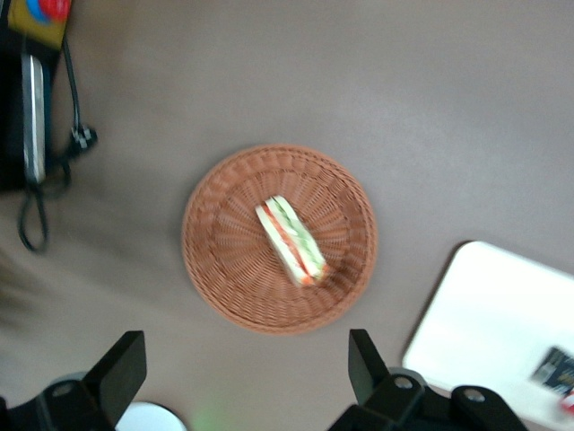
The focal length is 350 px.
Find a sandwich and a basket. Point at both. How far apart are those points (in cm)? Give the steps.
Sandwich: at (291, 241), depth ≈ 49.0 cm
Basket: at (224, 269), depth ≈ 57.1 cm
Offset across the image ≈ 12.1 cm
Depth offset = 57.1 - 49.0 = 8.1 cm
Total distance = √(offset across the image² + depth offset²) = √(12.1² + 8.1²) = 14.6 cm
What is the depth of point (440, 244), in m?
0.581
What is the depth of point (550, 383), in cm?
62.1
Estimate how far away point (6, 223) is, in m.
0.576
